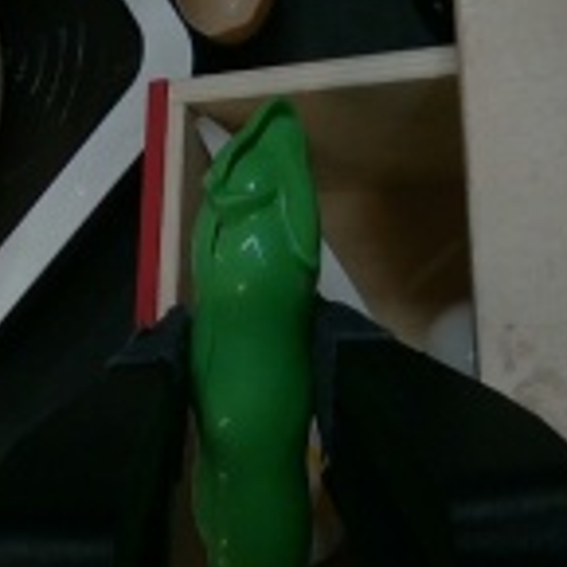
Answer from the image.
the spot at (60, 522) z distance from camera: 7.1cm
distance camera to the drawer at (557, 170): 12.8cm
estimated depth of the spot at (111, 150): 23.6cm
